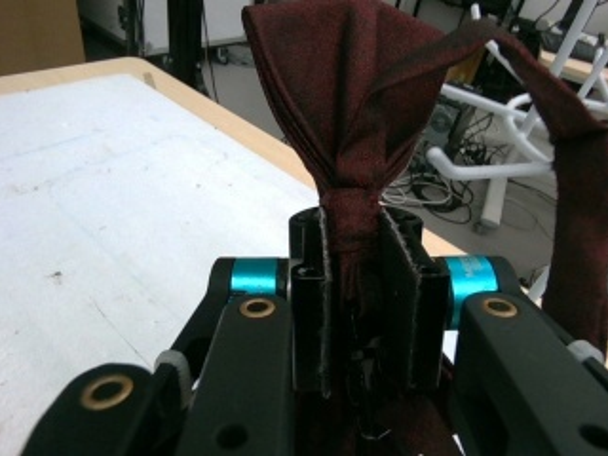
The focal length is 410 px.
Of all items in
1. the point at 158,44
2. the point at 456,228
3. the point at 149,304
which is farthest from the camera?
the point at 158,44

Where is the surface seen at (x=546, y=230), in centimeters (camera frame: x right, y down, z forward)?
(99.5, 1.2, 167.5)

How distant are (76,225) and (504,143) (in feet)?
7.019

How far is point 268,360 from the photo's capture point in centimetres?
5.7

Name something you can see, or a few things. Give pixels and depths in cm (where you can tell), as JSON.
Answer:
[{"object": "long strap", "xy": [584, 190], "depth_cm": 9.2}, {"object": "dark red bow tie", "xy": [348, 94]}]

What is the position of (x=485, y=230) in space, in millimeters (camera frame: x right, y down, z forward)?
(712, 11, 1608)

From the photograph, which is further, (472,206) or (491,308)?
(472,206)

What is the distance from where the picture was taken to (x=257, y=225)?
0.390m

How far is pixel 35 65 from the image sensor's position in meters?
1.647

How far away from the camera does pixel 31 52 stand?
162.0 centimetres

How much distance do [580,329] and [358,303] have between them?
0.053 meters

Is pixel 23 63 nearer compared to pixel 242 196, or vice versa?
pixel 242 196

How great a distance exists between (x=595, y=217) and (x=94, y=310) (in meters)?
0.299

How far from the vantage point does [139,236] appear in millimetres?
354

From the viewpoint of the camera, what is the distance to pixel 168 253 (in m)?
0.344

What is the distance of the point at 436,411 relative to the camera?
84 millimetres

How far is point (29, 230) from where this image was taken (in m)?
0.338

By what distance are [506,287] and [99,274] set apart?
1.012 feet
